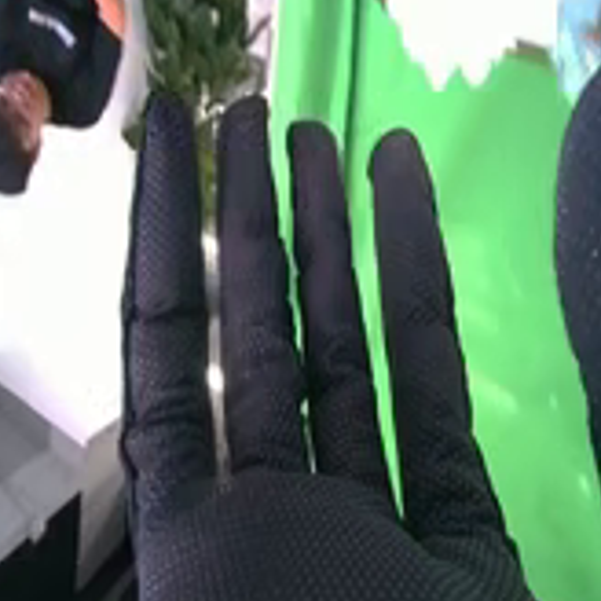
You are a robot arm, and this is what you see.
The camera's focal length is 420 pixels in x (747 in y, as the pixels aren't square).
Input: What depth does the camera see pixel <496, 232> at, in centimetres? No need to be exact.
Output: I'd estimate 106 cm.
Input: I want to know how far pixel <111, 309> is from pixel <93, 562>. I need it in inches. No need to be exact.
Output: It comes to 40 in.
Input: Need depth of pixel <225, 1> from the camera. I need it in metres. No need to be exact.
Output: Approximately 2.69 m.
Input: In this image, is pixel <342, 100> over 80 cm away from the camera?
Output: yes
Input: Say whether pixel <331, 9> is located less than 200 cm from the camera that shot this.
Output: yes
